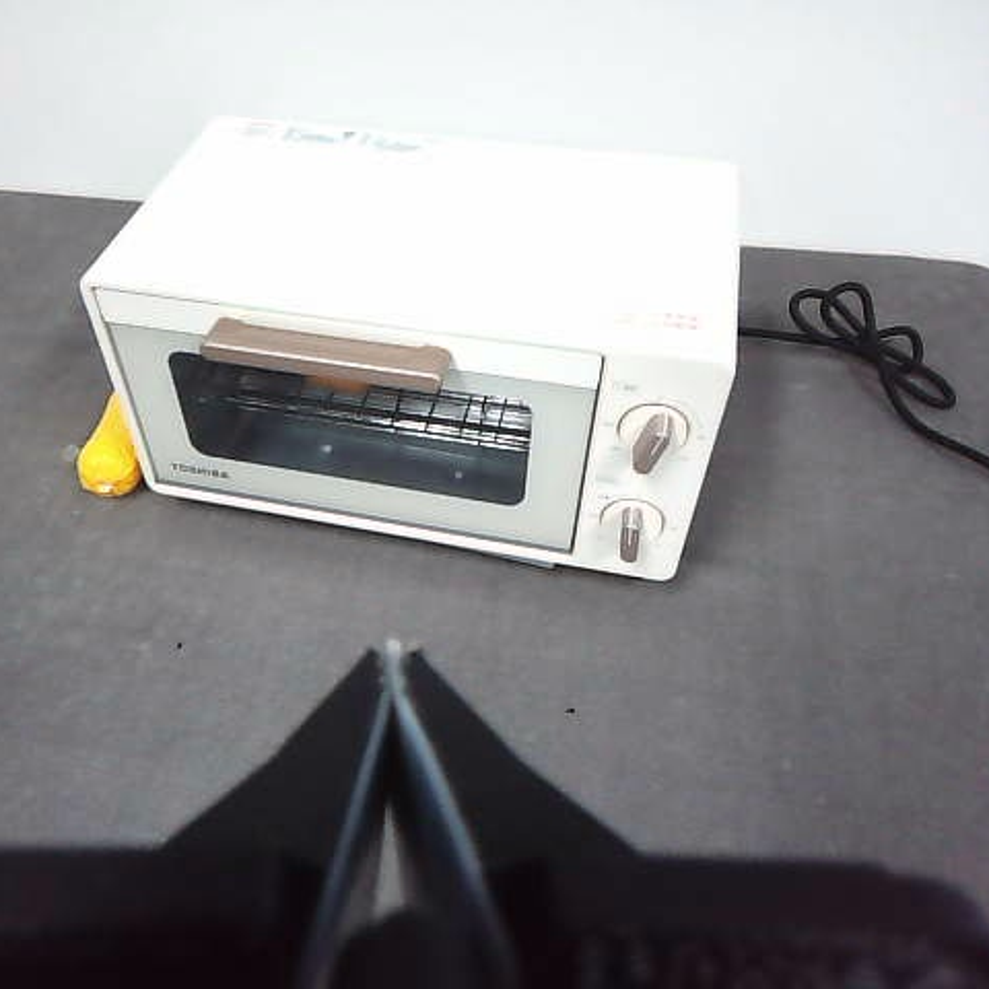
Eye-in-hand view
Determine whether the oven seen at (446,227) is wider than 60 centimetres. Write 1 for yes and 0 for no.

0

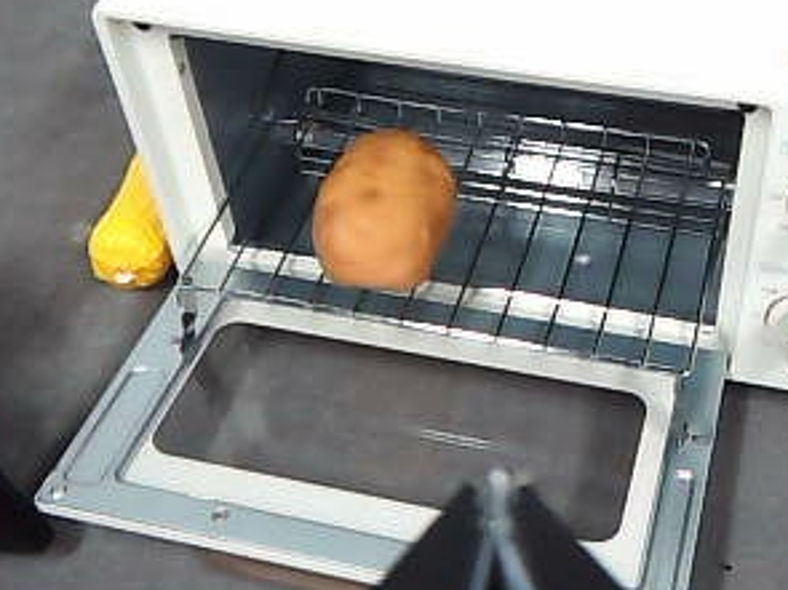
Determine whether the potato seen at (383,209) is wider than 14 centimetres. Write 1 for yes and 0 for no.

0

